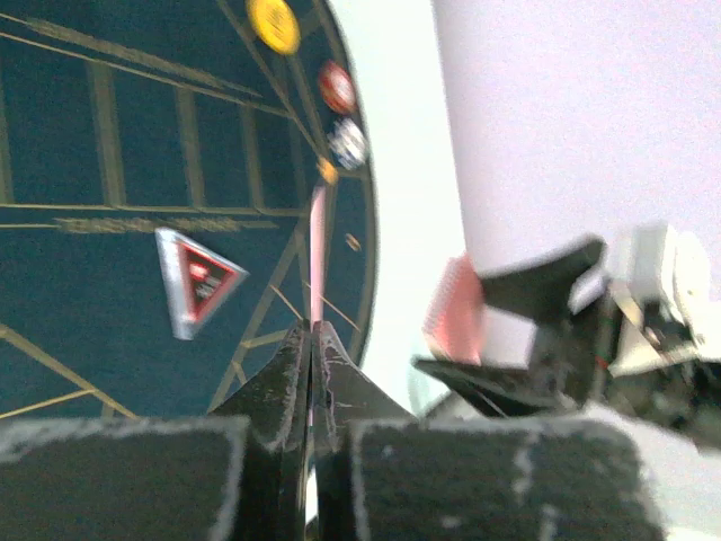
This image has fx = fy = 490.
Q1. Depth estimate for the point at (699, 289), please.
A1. 24.2 cm

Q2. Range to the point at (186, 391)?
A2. 31.0 cm

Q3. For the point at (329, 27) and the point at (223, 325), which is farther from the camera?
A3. the point at (329, 27)

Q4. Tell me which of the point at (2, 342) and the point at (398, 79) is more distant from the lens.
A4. the point at (398, 79)

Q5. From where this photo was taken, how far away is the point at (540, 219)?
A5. 81.9 cm

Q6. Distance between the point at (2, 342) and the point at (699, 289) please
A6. 33.5 cm

